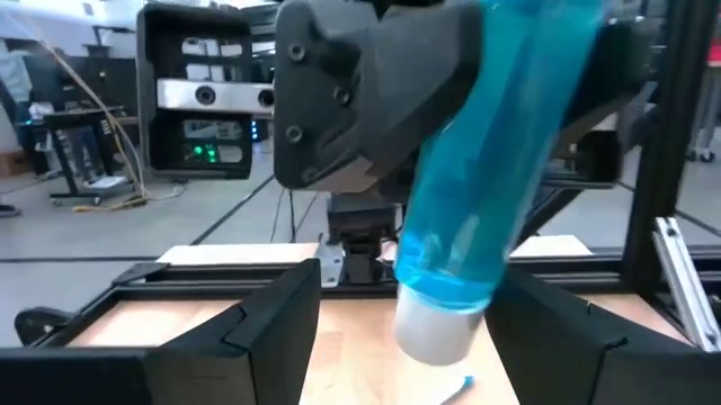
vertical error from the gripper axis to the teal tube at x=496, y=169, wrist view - Up: 3.8 centimetres.
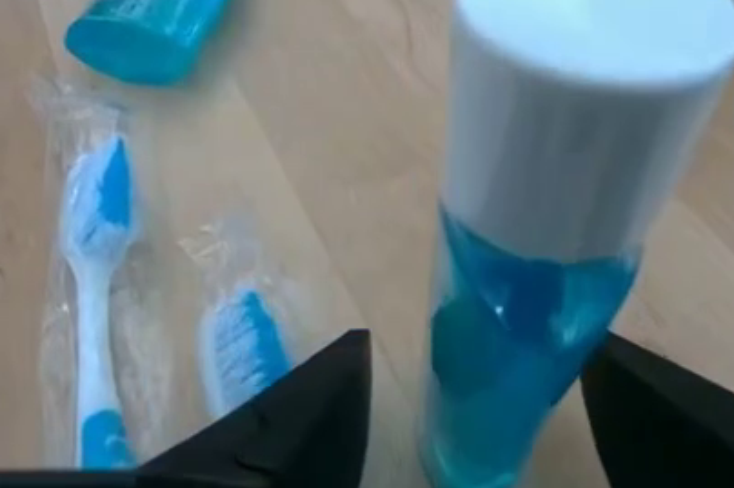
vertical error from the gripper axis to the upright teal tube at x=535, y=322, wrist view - Up: 2.7 centimetres.
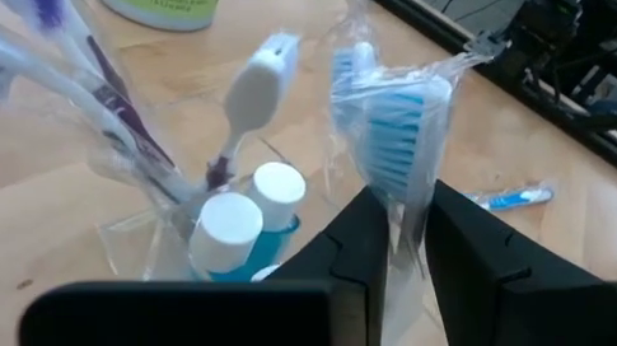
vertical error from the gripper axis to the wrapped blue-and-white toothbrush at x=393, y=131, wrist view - Up: 2.2 centimetres.
